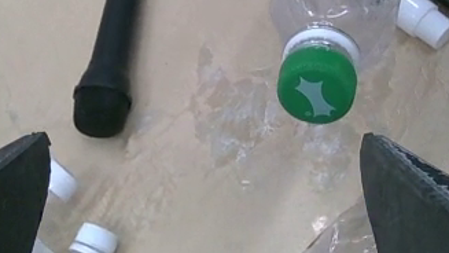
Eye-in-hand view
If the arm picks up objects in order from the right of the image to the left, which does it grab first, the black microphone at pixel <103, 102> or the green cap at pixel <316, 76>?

the green cap

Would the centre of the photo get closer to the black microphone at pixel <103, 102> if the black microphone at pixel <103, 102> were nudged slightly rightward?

yes

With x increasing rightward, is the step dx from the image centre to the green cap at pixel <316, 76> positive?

yes

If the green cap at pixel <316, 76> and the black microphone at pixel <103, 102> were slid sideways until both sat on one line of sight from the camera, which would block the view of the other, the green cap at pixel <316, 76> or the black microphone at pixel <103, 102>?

the green cap

